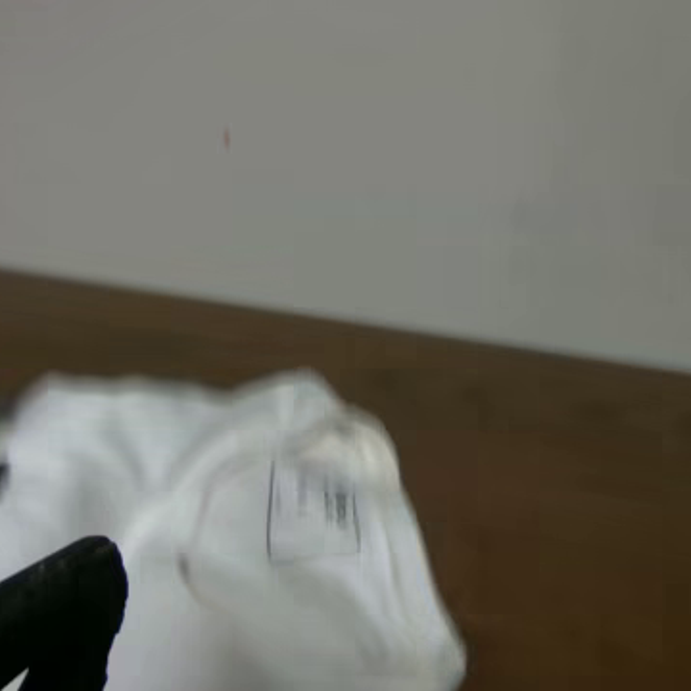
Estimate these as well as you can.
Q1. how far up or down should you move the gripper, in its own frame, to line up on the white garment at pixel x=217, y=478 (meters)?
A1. Down: 0.110 m.

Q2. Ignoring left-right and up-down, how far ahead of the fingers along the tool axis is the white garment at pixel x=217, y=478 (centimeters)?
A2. 16.2 cm.

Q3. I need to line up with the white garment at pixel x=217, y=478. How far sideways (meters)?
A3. Left: 0.094 m.

